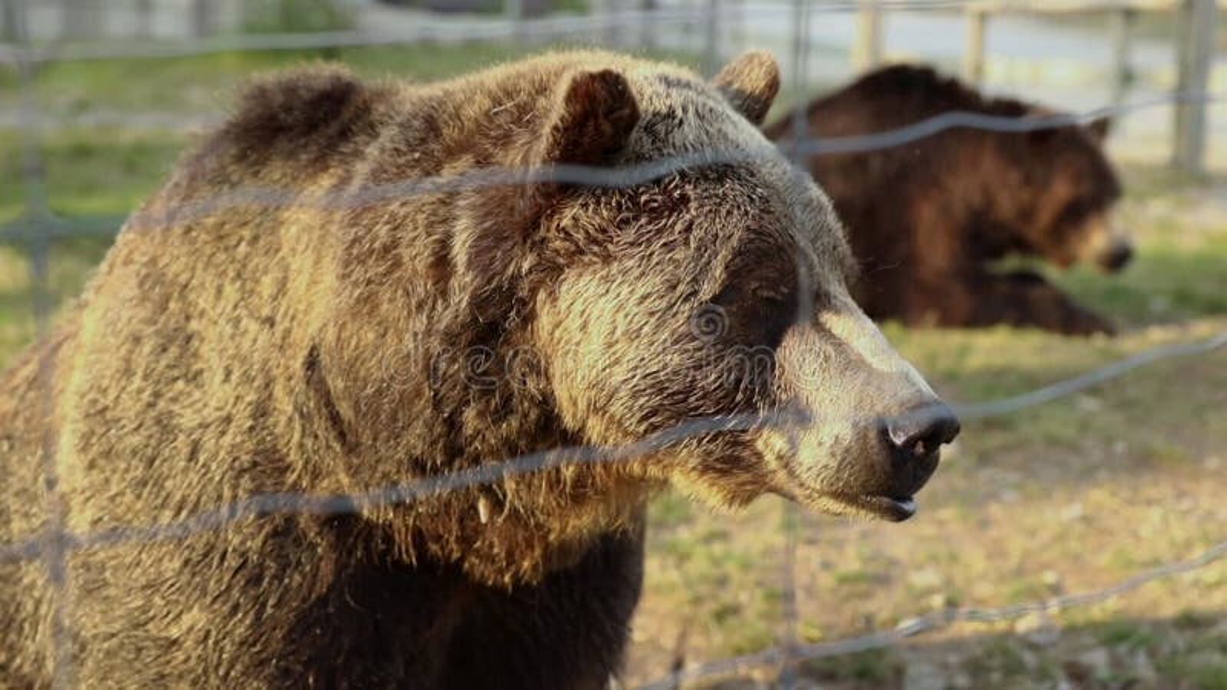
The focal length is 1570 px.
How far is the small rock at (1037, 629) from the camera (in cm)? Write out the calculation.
Endpoints: (1014, 629), (1061, 629)
Real span ≈ 12.9 cm
Span in pixels = 1061 − 1014 = 47 px
Depth = focal length × real span / span in pixels = 1570 × 12.9 / 47 = 430.9 cm
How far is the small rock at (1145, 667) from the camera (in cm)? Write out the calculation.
Endpoints: (1144, 649), (1144, 689)
Real span ≈ 10.6 cm
Span in pixels = 689 − 649 = 40 px
Depth = focal length × real span / span in pixels = 1570 × 10.6 / 40 = 416.1 cm
